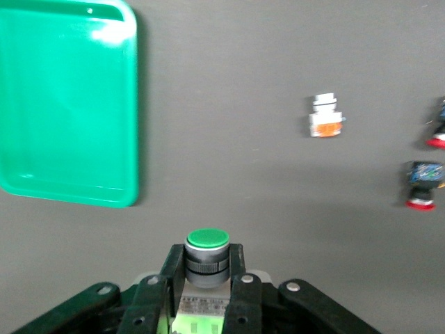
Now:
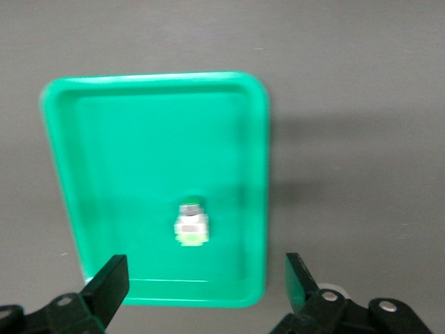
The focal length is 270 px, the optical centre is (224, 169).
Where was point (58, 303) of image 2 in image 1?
on the gripper
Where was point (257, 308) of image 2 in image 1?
[139, 217]
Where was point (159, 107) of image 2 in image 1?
[63, 24]
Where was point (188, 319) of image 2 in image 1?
[82, 223]
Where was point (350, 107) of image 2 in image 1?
[208, 40]
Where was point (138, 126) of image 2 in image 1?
[46, 39]
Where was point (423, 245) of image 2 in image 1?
[271, 170]
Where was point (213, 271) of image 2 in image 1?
[103, 176]
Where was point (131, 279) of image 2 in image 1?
[36, 178]
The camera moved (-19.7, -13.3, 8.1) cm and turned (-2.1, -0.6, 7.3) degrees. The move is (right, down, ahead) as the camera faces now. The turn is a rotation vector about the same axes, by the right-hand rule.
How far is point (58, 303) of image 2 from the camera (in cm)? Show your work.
Match in image 1: it moves with the camera, so can't triangulate
Depth ≈ 10.3 cm
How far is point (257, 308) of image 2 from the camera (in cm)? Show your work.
Match in image 1: (139, 217)
Lens distortion: small
Corrected for the turn = (139, 217) rotated by (2.1, 0.6, -7.3) degrees = (149, 217)
Disparity in x = 149 − 257 = -108 px
Pixels from centre = 149 − 224 = -75 px
Depth = (focal length × move right − pixels from centre × move ahead) / disparity = (270 × (-19.7) − (-75) × 8.1) / (-108) = (-5319 − (-607.5)) / (-108) = -4711.5 / (-108) = 43.6 cm
